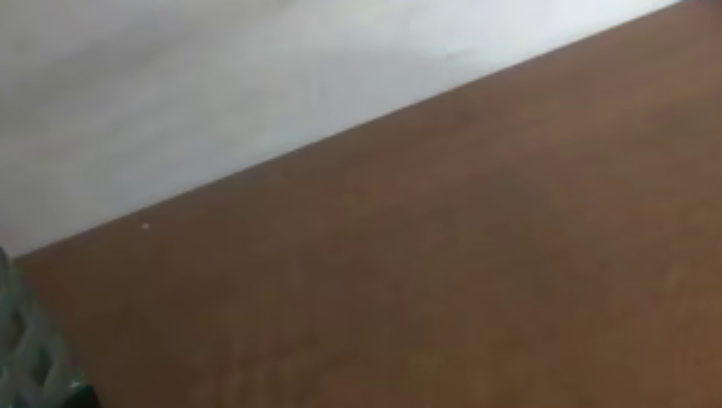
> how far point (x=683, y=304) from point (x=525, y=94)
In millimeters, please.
Approximately 270 mm
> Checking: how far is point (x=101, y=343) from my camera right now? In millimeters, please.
Approximately 555 mm
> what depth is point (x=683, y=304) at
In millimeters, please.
Approximately 327 mm
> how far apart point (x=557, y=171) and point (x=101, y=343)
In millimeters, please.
Approximately 330 mm
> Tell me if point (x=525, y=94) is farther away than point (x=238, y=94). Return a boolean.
False
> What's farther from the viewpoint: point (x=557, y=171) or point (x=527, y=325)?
Point (x=557, y=171)
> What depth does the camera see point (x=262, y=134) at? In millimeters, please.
Approximately 677 mm
